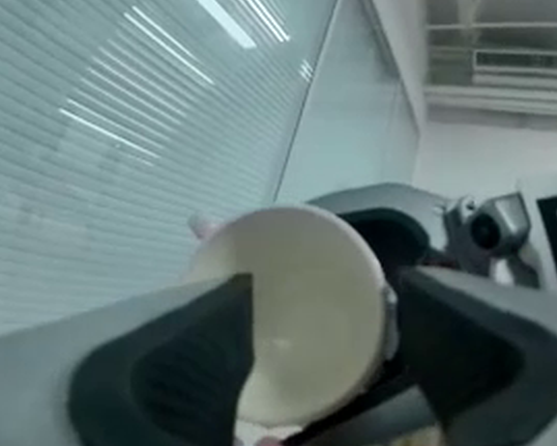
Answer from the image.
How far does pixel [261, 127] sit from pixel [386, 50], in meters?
1.421 m
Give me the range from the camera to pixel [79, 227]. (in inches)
23.1 in
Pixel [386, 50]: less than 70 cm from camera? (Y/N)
N
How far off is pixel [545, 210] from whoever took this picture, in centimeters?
12.2 cm
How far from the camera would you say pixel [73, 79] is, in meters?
0.476 m
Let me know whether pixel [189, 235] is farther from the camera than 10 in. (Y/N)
Y
